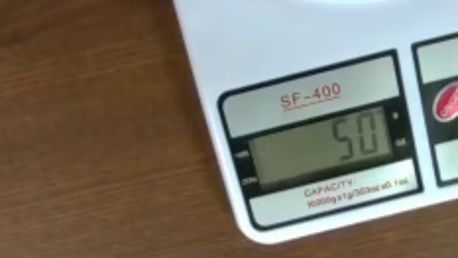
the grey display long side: 5.1cm
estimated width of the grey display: 1.9cm
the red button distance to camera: 23.9cm
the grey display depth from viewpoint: 24.2cm
